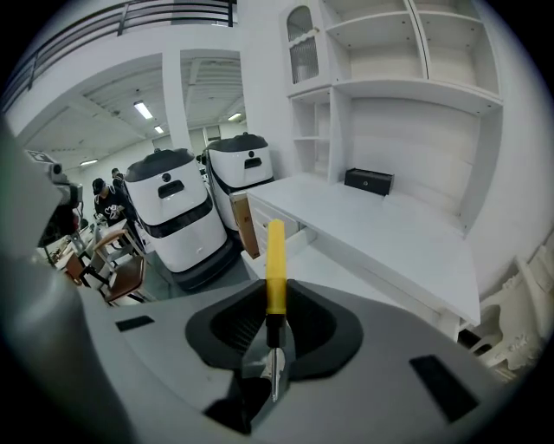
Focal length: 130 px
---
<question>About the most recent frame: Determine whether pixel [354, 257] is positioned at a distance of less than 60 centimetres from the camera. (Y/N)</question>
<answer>Y</answer>
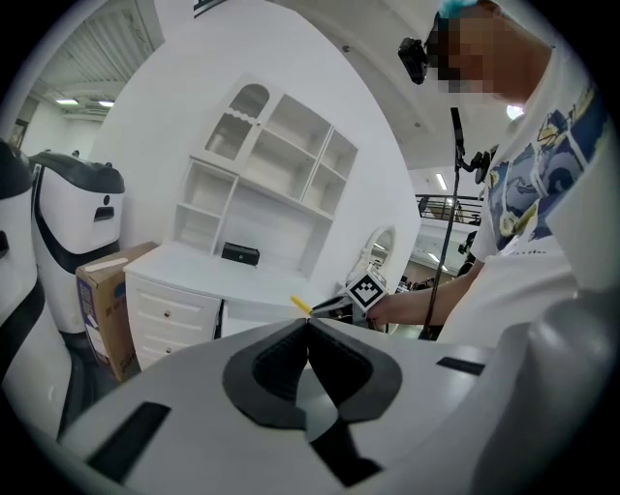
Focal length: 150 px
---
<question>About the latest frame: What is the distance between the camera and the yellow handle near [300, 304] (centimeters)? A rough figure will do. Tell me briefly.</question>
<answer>Somewhere near 36 centimetres.</answer>
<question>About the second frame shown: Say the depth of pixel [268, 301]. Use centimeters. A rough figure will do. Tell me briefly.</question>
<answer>Close to 59 centimetres.</answer>
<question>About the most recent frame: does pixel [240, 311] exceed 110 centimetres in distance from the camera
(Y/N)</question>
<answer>N</answer>
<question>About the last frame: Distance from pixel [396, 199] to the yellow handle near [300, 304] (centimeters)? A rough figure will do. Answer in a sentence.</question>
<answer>They're about 184 centimetres apart.</answer>
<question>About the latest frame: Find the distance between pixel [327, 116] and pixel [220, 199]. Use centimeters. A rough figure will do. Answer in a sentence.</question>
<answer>I'd say 109 centimetres.</answer>
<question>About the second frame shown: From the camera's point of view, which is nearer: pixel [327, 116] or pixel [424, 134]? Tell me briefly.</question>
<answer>Pixel [327, 116].</answer>
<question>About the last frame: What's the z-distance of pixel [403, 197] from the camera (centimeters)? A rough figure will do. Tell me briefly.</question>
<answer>Maybe 169 centimetres.</answer>
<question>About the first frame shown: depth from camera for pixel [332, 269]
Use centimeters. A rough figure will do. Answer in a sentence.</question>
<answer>It's roughly 39 centimetres from the lens.</answer>
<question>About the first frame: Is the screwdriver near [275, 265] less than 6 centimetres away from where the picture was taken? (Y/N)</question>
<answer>N</answer>
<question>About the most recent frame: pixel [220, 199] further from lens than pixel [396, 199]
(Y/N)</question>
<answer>N</answer>
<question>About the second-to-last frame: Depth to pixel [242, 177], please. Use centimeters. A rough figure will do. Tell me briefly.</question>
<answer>Looks like 100 centimetres.</answer>
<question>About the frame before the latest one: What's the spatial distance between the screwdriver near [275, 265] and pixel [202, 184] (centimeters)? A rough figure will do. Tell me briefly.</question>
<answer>95 centimetres</answer>
